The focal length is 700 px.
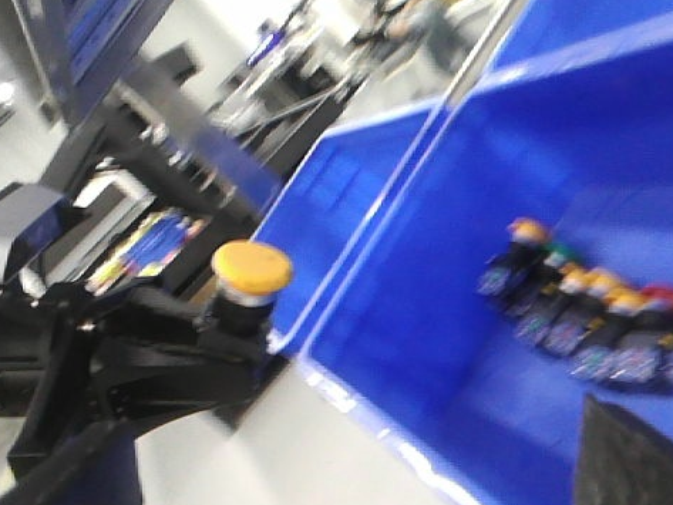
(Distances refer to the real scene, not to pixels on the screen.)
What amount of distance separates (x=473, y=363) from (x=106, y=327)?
42.5 cm

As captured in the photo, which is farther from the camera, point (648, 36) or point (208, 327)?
point (648, 36)

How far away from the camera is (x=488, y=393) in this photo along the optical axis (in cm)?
64.6

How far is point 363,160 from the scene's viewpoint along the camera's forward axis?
1.084 meters

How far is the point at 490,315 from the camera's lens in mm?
696

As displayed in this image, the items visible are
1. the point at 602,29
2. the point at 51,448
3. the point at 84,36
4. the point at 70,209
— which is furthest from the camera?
the point at 84,36

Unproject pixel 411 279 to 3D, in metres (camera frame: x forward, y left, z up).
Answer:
(0.667, -0.072, -0.026)

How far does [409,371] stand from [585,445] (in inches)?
22.45

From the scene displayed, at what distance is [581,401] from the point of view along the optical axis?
0.551 m

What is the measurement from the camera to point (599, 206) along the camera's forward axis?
2.210 ft

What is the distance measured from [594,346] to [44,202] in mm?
399

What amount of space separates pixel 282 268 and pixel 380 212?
388 millimetres

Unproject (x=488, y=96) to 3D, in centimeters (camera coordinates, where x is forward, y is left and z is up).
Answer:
(65.2, -14.1, 14.4)

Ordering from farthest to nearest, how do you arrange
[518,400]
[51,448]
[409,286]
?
1. [409,286]
2. [518,400]
3. [51,448]

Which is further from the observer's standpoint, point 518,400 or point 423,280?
point 423,280

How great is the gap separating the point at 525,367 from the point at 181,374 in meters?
0.381

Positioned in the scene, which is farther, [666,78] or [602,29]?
[602,29]

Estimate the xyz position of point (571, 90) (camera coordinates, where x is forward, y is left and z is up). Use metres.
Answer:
(0.566, -0.188, 0.130)

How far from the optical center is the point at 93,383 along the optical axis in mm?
326

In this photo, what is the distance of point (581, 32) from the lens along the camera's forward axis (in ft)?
2.315

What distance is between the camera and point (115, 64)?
1010 millimetres

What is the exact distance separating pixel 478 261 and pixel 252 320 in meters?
0.396

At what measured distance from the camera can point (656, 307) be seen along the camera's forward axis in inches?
19.94
